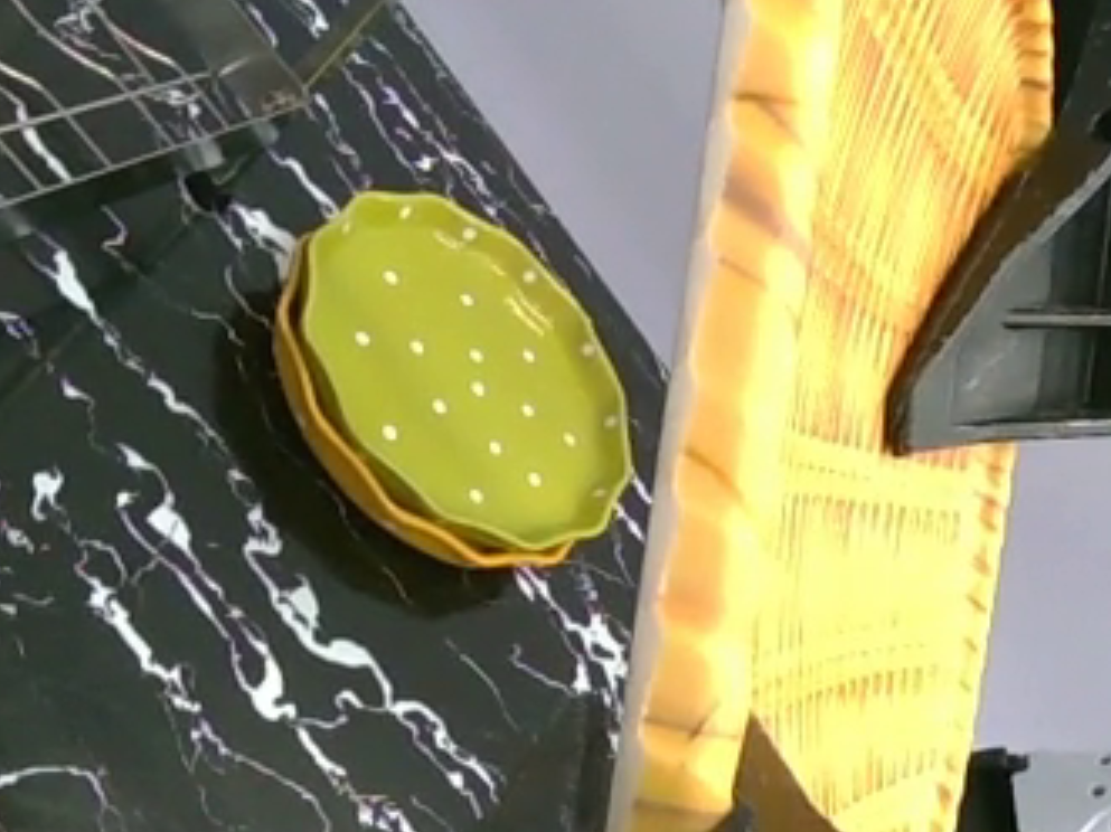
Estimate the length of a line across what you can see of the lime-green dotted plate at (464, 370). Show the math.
Real size: about 19.4 cm
Opposite edges: (330, 225), (605, 528)
Size in the image = sqrt((605 - 330)^2 + (528 - 225)^2) = 409 px
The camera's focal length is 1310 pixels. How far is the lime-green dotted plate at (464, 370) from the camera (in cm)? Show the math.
Depth = focal length * real size / size in the image = 1310 * 19.4 / 409 = 62.1 cm
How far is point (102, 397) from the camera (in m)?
0.506
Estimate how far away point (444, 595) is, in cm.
60.3
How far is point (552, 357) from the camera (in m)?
0.698
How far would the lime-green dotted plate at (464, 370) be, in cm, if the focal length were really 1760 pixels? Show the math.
Depth = focal length * real size / size in the image = 1760 * 19.4 / 409 = 83.5 cm
